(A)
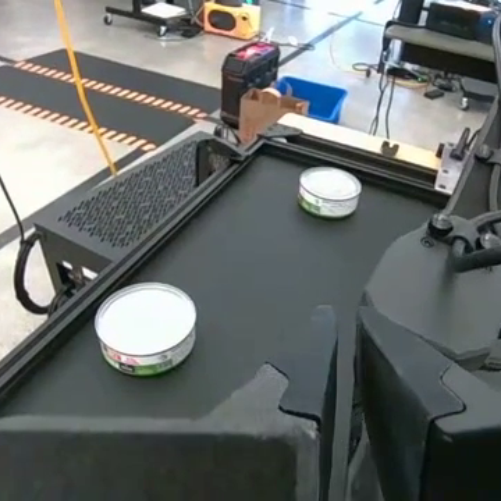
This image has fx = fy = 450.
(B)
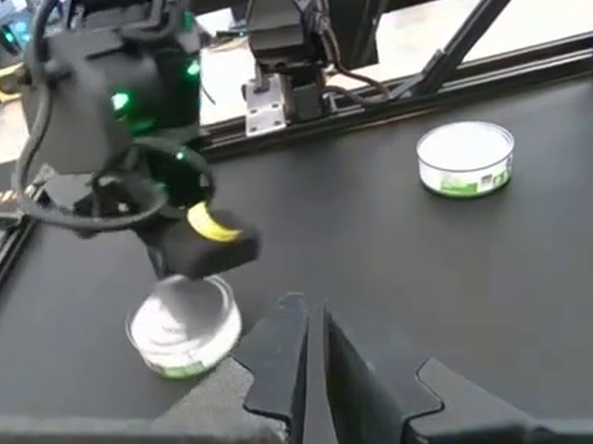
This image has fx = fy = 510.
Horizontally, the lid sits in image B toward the right.
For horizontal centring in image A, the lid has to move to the right.
